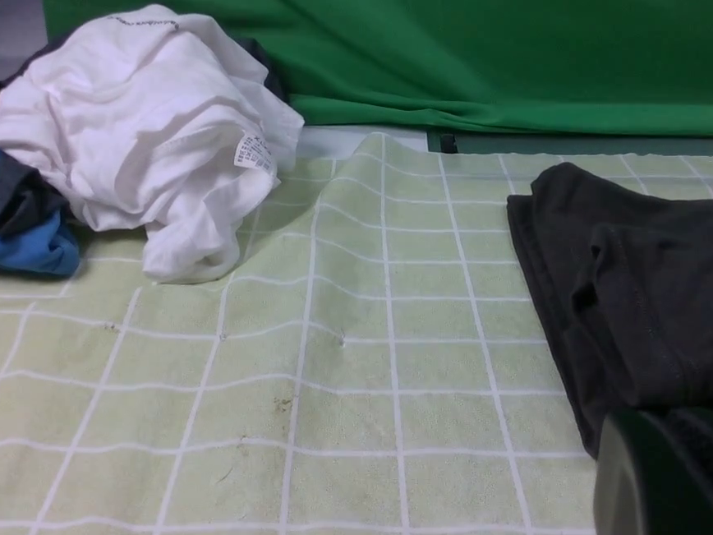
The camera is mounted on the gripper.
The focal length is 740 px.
Give me the range from the camera to point (258, 392). Round it. -> 34 cm
Is the camera more than 80 cm away from point (351, 252)? (yes/no) -> no
Is point (257, 448) more remote from the camera than point (710, 215)? (yes/no) -> no
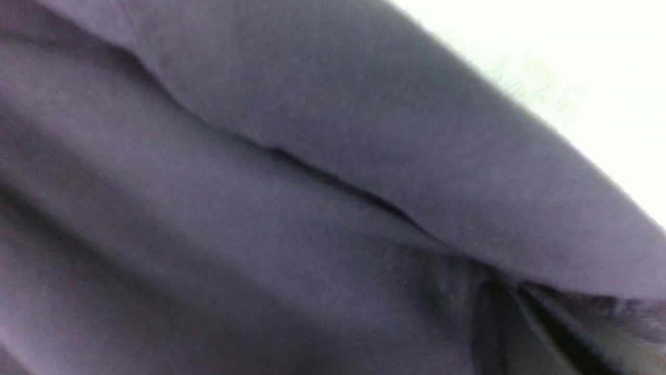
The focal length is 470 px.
Give me the range from the camera to point (646, 41). Round it. -> 12 cm
Is the camera more than 17 cm away from point (542, 199)? (yes/no) -> no
Is point (398, 69) more remote from the camera than point (305, 307)? (yes/no) -> no
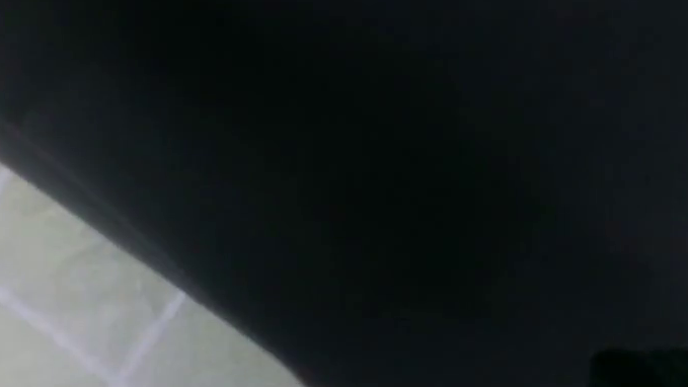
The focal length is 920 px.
Give me the range from the camera to point (44, 292). Round it. -> 21 cm
Is the camera more than 40 cm away from point (528, 223)? (yes/no) -> no
